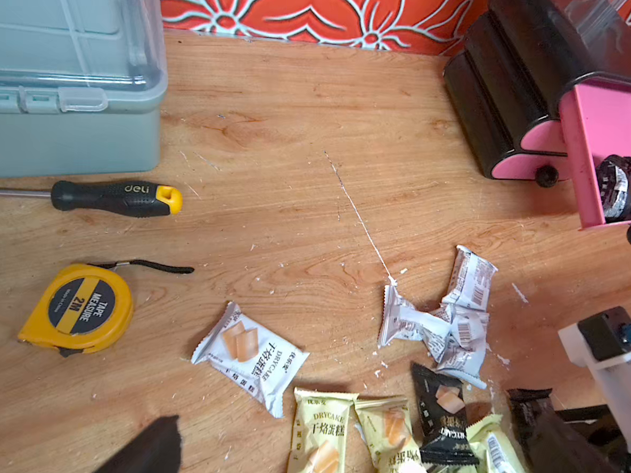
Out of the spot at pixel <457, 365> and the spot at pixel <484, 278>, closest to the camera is the spot at pixel <457, 365>.
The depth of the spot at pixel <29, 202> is 33.0 cm.
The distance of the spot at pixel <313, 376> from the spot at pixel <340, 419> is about 4.2 cm.
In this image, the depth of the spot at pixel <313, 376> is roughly 31.9 cm.
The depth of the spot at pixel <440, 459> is 29.1 cm.
